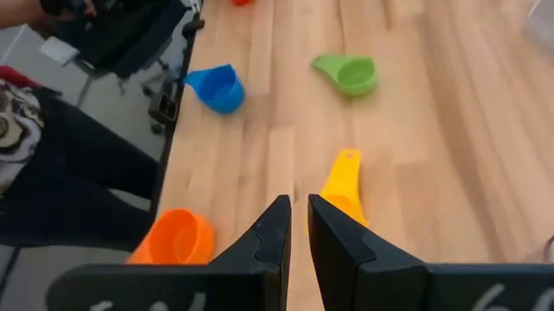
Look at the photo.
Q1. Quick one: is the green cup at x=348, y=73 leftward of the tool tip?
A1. No.

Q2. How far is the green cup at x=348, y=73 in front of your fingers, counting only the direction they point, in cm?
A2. 36.3 cm.

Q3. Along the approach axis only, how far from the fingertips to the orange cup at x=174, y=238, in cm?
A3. 25.5 cm.

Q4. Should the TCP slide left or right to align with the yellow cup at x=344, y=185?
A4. Right.

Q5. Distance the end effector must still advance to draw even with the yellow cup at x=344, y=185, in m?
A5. 0.222 m.

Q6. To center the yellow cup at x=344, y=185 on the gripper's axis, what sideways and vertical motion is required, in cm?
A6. 7.7 cm right / 10.0 cm down.

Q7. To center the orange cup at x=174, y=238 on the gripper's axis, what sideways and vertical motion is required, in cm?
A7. 16.0 cm left / 20.4 cm down.

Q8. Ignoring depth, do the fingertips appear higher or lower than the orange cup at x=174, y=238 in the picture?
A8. Higher.

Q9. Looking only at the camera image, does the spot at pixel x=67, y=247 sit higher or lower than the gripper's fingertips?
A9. Lower.

